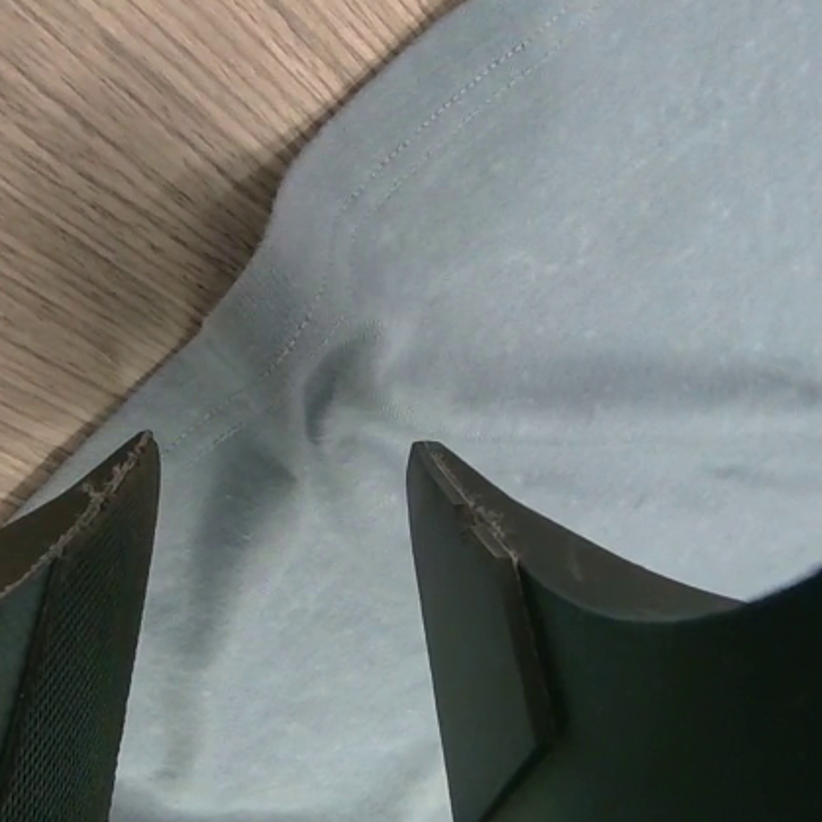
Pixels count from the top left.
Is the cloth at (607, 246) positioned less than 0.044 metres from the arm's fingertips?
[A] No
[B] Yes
[A] No
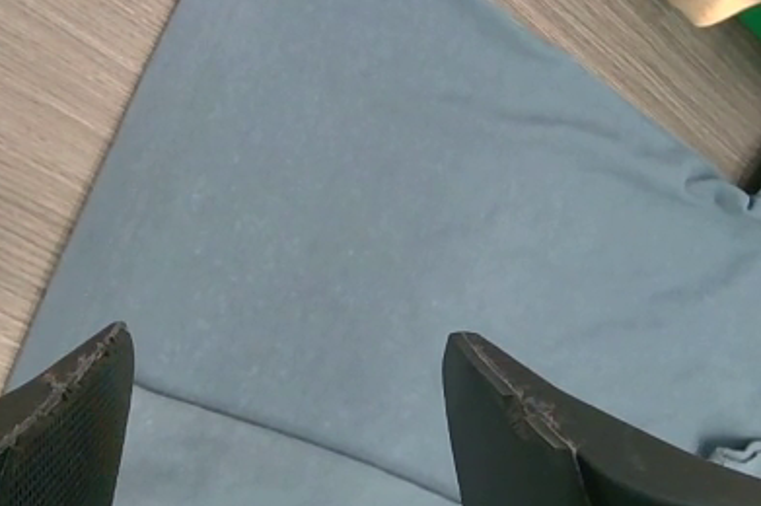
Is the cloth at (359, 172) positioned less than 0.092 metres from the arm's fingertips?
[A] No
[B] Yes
[A] No
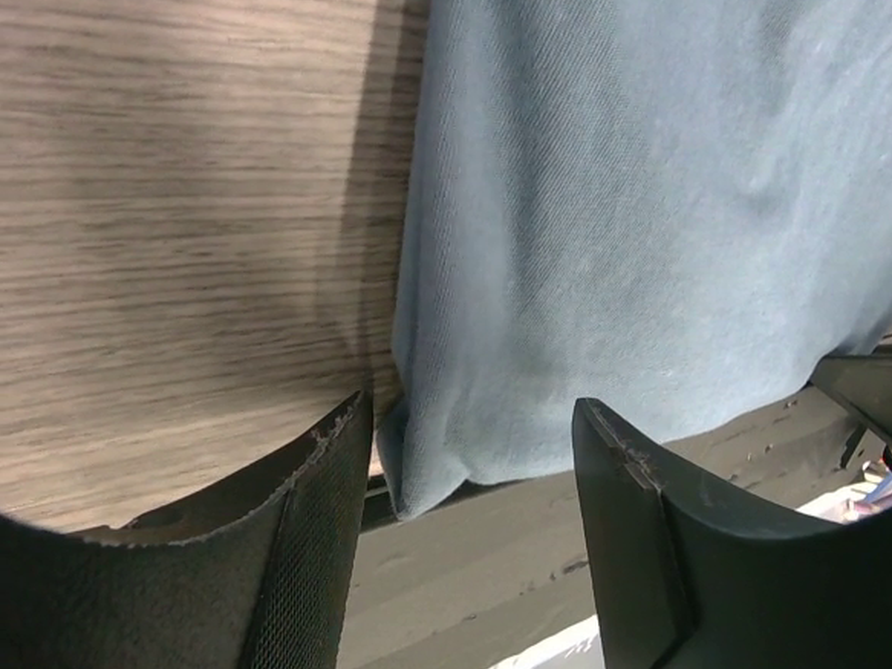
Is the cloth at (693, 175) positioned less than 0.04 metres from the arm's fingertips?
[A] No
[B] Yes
[A] No
